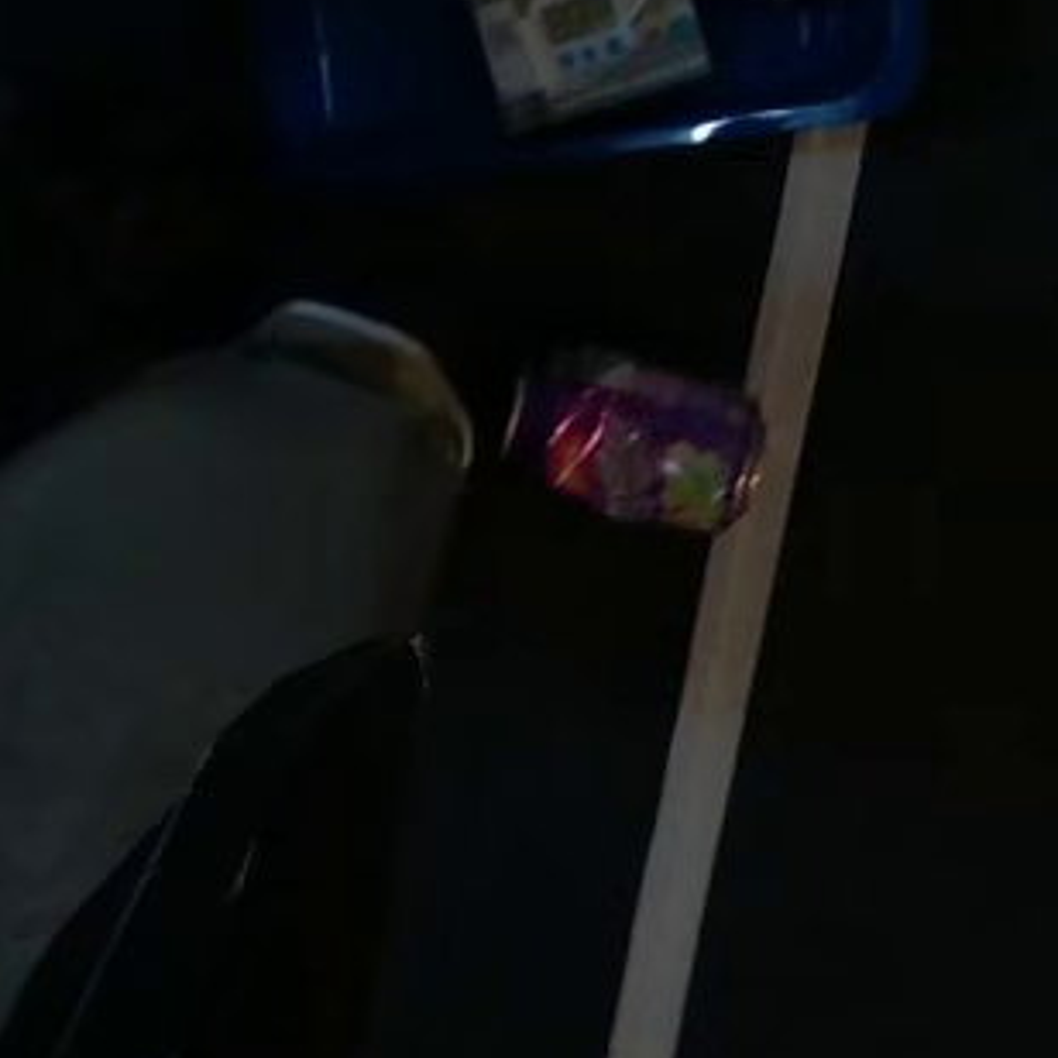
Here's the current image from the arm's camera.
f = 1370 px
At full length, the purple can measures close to 10.4 centimetres.
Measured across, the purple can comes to 6.4 centimetres.
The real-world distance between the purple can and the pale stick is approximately 16.9 centimetres.
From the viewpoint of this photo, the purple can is 56.2 centimetres away.
